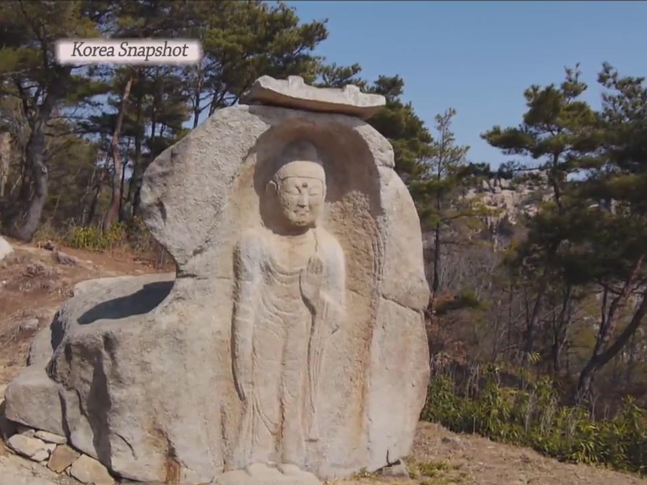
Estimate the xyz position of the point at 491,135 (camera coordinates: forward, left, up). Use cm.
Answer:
(1273, -305, 195)

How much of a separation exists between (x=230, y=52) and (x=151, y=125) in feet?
18.5

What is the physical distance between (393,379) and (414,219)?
3.76 feet

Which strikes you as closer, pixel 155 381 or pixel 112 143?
pixel 155 381

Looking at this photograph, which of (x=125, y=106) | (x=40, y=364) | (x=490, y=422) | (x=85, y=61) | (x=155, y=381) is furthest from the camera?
(x=125, y=106)

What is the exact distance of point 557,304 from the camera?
19219 mm

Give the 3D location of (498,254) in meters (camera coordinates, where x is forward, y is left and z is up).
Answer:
(23.59, -5.88, -0.40)

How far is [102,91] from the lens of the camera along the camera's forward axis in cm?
1624

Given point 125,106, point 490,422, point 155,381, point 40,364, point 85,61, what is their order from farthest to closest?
point 125,106 > point 85,61 > point 490,422 > point 40,364 > point 155,381

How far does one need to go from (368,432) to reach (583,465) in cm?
241

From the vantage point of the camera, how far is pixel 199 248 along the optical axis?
14.6 feet

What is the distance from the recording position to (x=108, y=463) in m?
4.43

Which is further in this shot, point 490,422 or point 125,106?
point 125,106

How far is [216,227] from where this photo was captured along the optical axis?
14.8 feet

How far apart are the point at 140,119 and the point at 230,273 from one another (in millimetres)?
14513

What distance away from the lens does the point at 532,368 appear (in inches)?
578

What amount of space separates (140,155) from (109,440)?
14944 millimetres

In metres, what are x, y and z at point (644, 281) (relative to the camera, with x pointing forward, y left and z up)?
(10.86, -4.96, -0.61)

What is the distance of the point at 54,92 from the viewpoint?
12415 millimetres

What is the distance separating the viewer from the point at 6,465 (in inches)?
178

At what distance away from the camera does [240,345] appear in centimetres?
450

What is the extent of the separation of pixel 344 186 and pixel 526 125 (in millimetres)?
8670
